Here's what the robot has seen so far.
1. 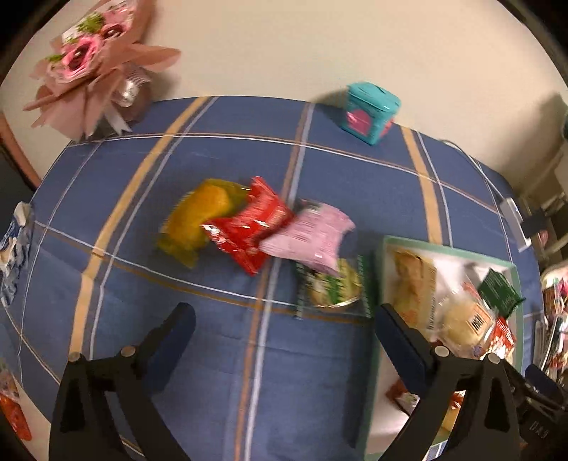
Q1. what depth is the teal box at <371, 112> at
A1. Close to 25.9 cm.

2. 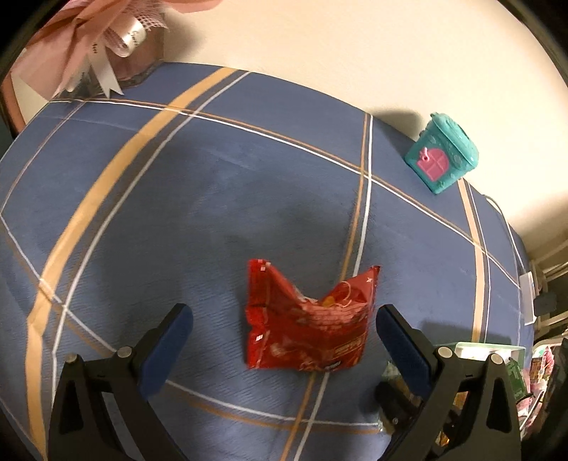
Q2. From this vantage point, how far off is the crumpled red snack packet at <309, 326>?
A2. 10.0 cm.

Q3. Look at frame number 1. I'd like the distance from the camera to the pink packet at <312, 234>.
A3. Its depth is about 16.7 cm.

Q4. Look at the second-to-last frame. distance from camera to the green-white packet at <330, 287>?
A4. Around 18.9 cm.

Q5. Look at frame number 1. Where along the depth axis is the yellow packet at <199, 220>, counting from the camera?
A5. That's 19.1 cm.

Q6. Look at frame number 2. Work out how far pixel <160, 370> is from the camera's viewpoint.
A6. It's about 6.4 cm away.

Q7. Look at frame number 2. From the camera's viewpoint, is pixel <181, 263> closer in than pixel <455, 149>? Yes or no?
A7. Yes

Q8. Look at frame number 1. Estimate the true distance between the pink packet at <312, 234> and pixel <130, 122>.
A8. Close to 44.8 cm.

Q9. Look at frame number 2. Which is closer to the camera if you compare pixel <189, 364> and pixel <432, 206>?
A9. Pixel <189, 364>, I think.

